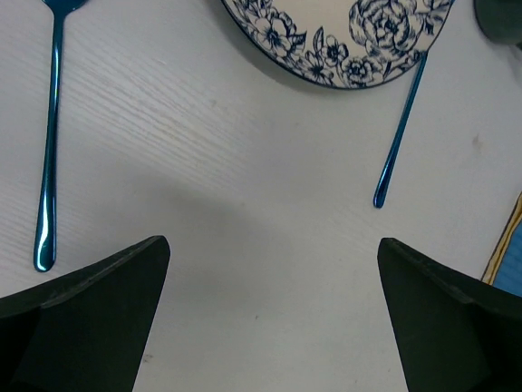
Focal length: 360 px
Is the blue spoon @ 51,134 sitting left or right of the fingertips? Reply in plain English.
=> Left for the blue spoon @ 51,134.
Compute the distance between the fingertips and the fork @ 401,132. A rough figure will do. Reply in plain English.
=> Close to 210mm.
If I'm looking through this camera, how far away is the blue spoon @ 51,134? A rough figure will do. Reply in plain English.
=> Roughly 208mm from the viewpoint.
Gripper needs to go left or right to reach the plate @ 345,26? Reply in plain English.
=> Looks like right.
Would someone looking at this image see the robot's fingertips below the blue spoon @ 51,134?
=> Yes.
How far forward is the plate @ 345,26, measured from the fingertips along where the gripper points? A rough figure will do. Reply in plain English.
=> Roughly 193mm ahead of the tips.
